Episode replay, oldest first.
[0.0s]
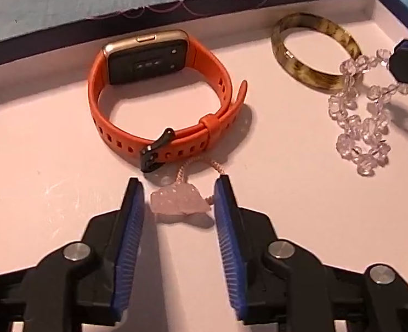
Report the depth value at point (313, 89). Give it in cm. That's 18.1 cm.
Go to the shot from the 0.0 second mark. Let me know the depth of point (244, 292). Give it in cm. Maybe 7.6 cm.
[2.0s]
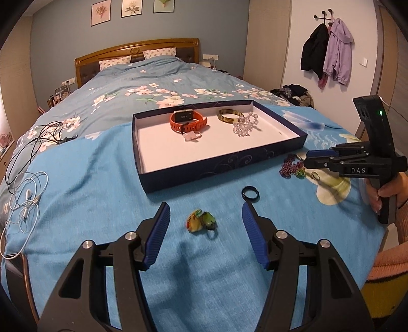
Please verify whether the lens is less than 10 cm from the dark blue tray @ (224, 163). no
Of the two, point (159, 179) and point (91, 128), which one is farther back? Probably point (91, 128).
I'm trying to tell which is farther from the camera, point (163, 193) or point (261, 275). It's point (163, 193).
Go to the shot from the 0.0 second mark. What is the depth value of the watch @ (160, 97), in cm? 16.3 cm from the camera.
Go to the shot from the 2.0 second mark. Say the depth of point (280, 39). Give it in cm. 141.5 cm from the camera.
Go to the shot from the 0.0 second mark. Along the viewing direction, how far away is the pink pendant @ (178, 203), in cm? Maybe 13.3 cm.
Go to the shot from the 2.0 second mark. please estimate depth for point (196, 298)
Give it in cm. Close to 9.5 cm.
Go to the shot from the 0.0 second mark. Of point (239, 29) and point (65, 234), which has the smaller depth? That would be point (65, 234).
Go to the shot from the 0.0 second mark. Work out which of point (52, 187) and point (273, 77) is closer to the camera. Looks like point (52, 187).
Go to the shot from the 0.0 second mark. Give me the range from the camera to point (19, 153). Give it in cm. Roughly 13.8 cm.
